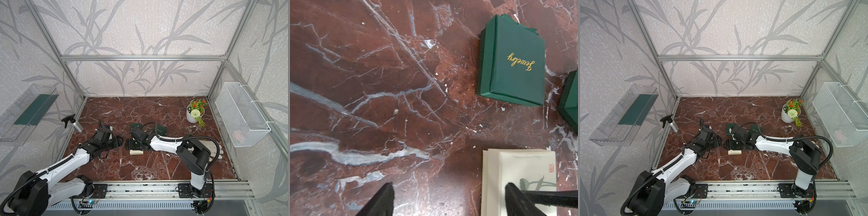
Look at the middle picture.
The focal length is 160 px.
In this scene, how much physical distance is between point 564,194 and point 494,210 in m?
0.07

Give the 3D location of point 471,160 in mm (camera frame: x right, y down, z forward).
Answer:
(45, 58, 182)

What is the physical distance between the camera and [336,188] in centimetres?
14.0

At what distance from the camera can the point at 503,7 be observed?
0.22 metres

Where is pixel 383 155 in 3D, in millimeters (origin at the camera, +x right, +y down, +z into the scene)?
(-46, 42, 153)

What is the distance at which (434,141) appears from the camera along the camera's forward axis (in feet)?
0.56

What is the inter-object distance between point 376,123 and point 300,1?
0.11 m

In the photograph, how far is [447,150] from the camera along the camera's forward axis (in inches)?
6.82

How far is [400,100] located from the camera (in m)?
0.16

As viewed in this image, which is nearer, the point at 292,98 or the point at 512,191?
the point at 512,191

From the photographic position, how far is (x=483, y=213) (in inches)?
6.83

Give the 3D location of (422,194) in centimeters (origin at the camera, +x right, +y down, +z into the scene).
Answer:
(-1.1, 8.1, 16.1)

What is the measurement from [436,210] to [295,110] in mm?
151

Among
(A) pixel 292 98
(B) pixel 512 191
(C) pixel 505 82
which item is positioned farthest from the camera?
(C) pixel 505 82

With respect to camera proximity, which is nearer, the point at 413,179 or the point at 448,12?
the point at 413,179

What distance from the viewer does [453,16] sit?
0.616 ft

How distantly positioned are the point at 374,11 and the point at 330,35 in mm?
46

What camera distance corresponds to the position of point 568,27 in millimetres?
270

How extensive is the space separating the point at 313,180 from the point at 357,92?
7.3cm

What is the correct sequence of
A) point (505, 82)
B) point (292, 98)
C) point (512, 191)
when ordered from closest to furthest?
point (512, 191) → point (292, 98) → point (505, 82)

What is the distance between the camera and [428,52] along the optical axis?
0.571ft

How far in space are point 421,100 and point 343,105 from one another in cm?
7.0
